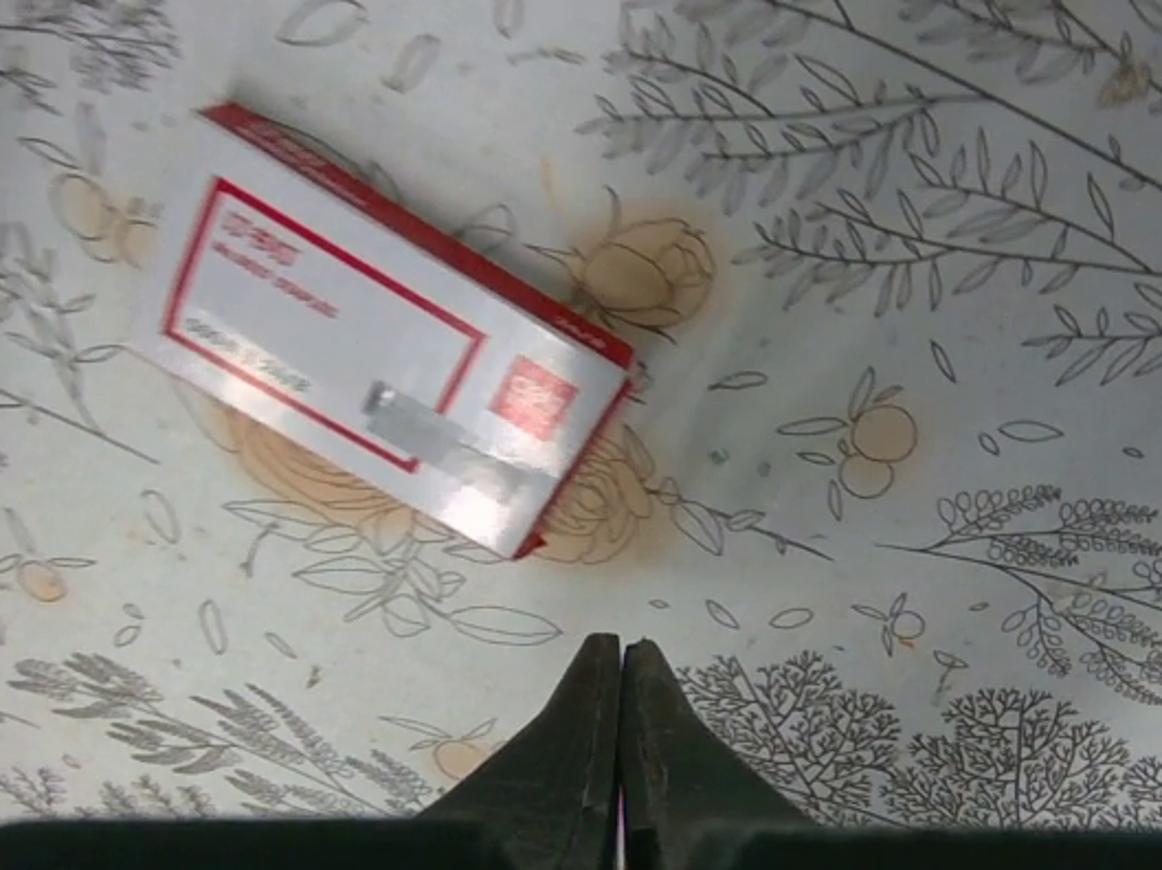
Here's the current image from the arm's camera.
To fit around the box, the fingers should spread 39 millimeters.
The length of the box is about 67 millimeters.
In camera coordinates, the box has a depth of 137 millimeters.
